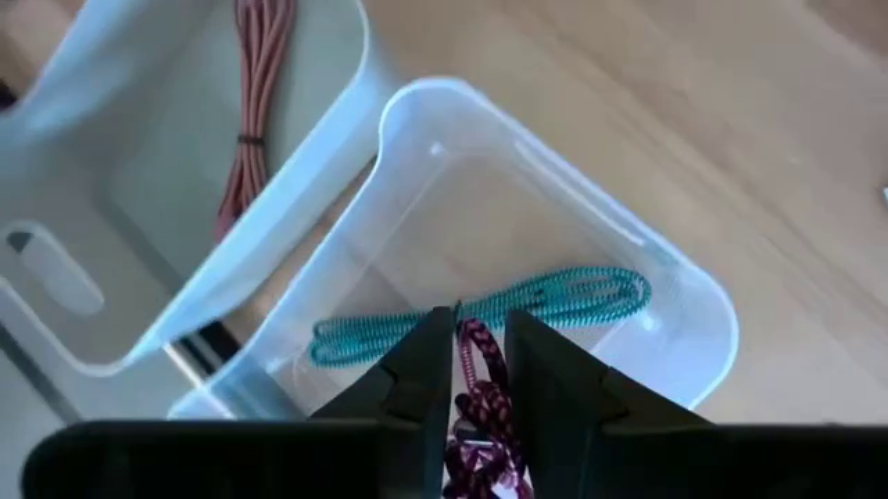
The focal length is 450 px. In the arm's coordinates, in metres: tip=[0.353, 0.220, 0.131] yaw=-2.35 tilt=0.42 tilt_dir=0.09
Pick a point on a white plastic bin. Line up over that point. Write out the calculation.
White plastic bin: at (476, 214)
Going straight down, the gripper lands at: (544, 273)
Error right in the image ≈ -0.034 m
Error up in the image ≈ 0.029 m
Image right, in the arm's axes = (cos(yaw), sin(yaw)) = (cos(-2.35), sin(-2.35)) = (-0.703, -0.711)
Image up, in the arm's axes = (-sin(yaw), cos(yaw)) = (0.711, -0.703)
Move = error right × image right + error up × image up = -0.034 × (-0.703, -0.711) + 0.029 × (0.711, -0.703) = (0.045, 0.004) m
Target = tip + move = (0.353, 0.220) + (0.045, 0.004) = (0.398, 0.224) m
Length of the move = √(0.045² + 0.004²) = 0.045 m
Already lined up (within 0.02 m)? 0.045 ≥ 0.02, so no
